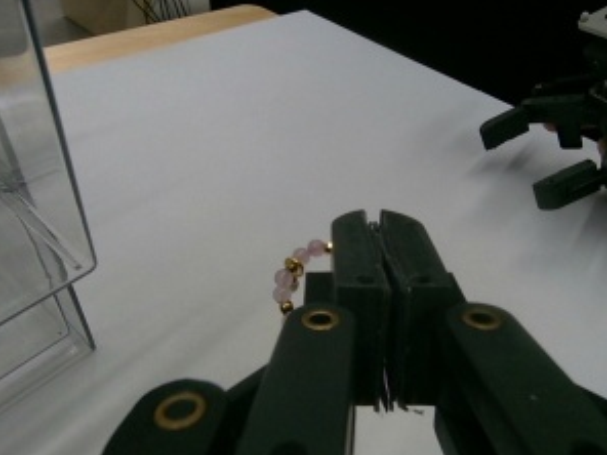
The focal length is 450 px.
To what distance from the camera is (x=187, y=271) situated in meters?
0.275

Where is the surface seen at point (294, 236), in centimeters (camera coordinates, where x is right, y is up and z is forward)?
(-0.6, -0.6, 30.5)

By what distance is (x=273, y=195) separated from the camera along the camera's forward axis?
33.3cm

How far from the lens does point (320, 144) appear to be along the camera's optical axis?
388mm

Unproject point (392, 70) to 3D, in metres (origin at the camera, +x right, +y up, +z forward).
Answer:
(0.105, 0.184, 0.516)

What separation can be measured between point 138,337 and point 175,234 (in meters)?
0.077

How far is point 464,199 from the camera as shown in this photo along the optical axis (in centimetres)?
35.7

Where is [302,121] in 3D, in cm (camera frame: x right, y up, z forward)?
(-0.1, 9.8, 41.2)

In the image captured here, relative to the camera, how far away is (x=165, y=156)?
0.352 m

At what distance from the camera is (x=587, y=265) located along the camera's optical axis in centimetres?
31.7

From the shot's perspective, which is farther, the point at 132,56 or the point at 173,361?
the point at 132,56

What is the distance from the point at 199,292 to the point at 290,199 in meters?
0.103

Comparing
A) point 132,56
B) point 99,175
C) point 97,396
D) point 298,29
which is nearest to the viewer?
point 97,396

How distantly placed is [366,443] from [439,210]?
0.192 m

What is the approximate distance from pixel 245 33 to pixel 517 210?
0.378m

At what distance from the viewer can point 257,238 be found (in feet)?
0.986

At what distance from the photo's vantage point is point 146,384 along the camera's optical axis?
0.731ft

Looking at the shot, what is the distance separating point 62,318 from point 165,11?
168.1cm

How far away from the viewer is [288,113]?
1.373ft

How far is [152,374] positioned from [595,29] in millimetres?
349

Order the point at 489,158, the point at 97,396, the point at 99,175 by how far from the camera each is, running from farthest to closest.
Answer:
the point at 489,158 > the point at 99,175 > the point at 97,396

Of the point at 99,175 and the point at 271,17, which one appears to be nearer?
the point at 99,175

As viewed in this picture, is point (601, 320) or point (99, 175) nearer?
point (601, 320)
